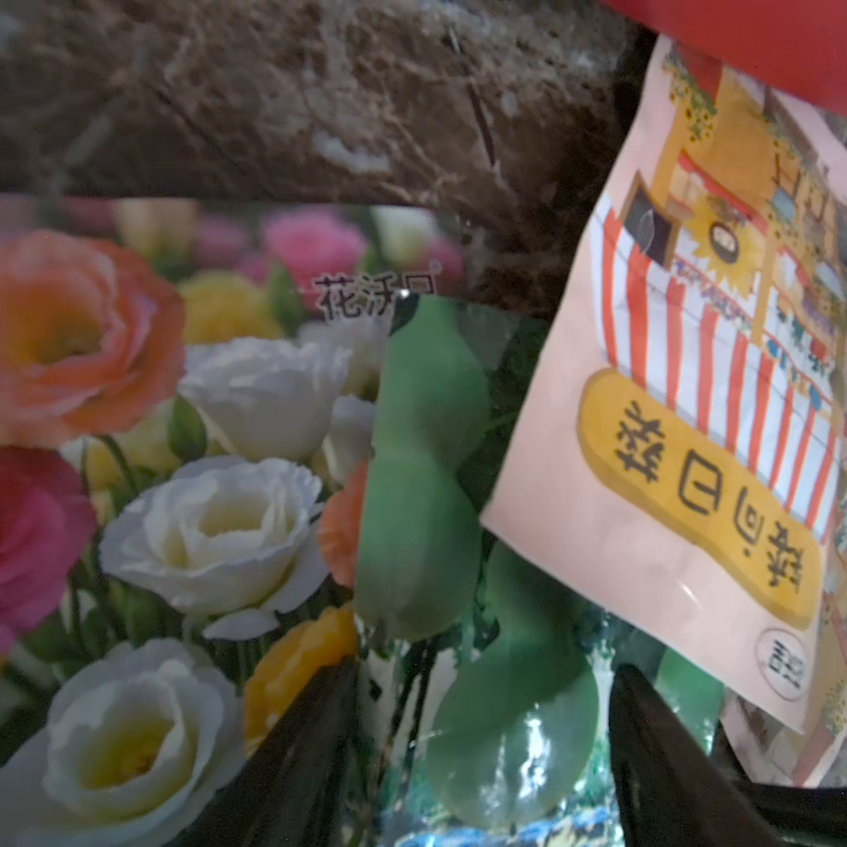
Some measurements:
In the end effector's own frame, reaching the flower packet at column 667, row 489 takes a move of four centimetres to the right, three centimetres up and two centimetres forward.
